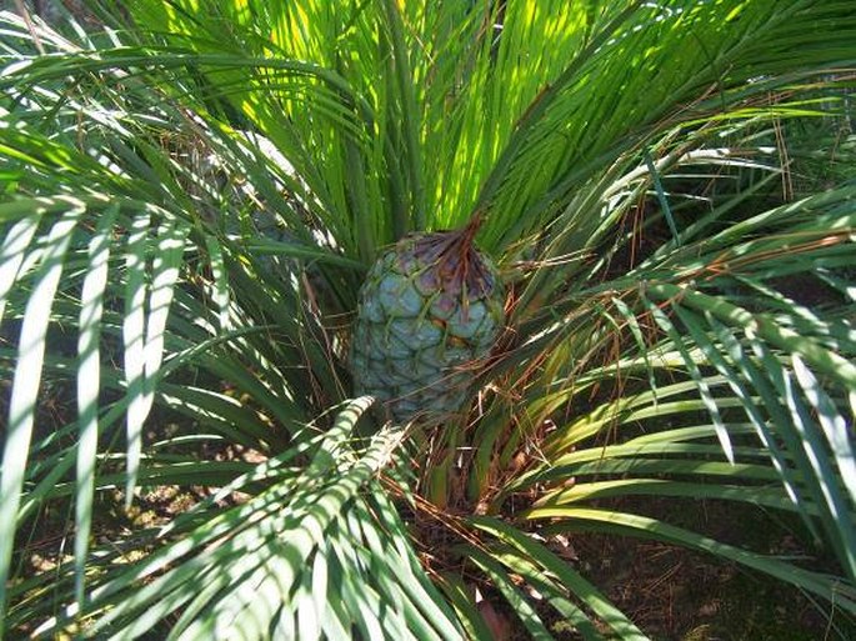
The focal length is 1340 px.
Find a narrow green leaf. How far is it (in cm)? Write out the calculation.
Location: (89, 386)
Edge pixels: (78, 607), (108, 210)
Apparent size = √((108 - 78)² + (607 - 210)²) = 398 px
Physical size ≈ 31.0 cm
Depth = focal length × physical size / apparent size = 1340 × 31.0 / 398 = 104.4 cm
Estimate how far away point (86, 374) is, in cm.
103.6
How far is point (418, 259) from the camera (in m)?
1.51
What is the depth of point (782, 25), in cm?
149.5
